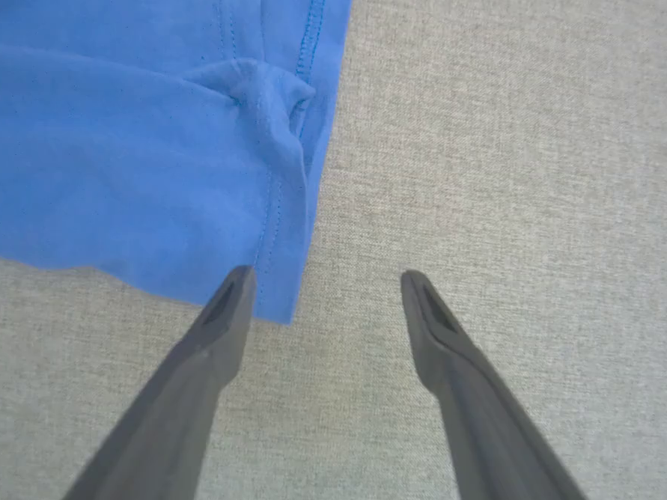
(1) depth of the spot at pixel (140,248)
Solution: ~13.5 cm
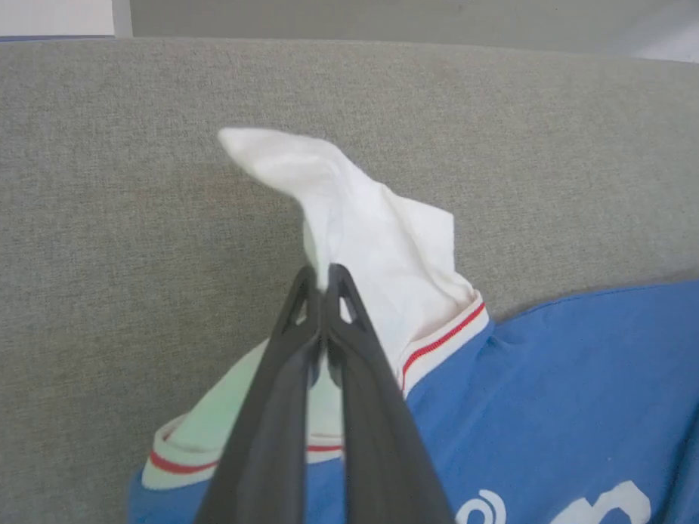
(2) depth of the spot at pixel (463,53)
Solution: ~24.3 cm
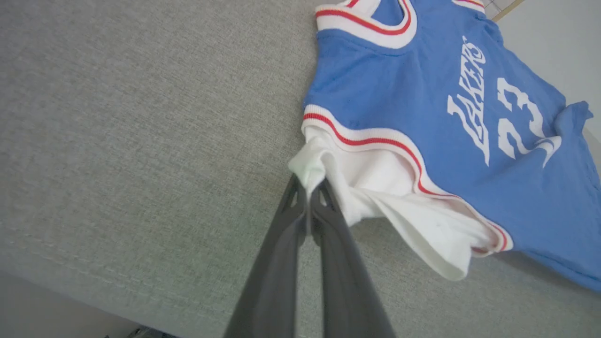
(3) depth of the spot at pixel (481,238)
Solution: ~13.2 cm
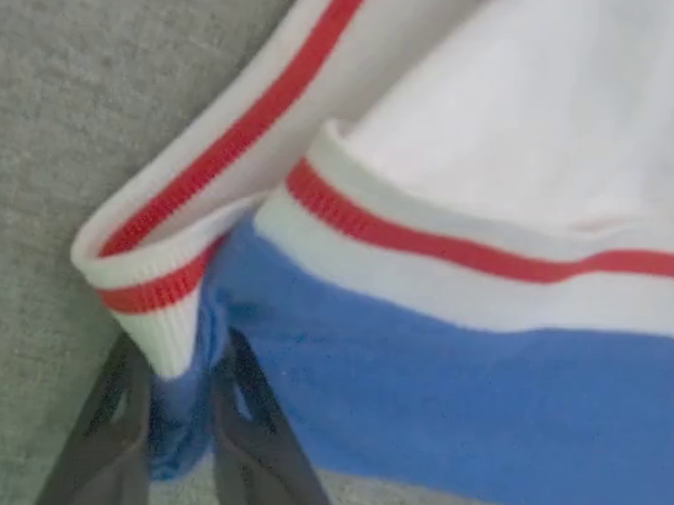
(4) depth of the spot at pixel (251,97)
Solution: ~9.4 cm
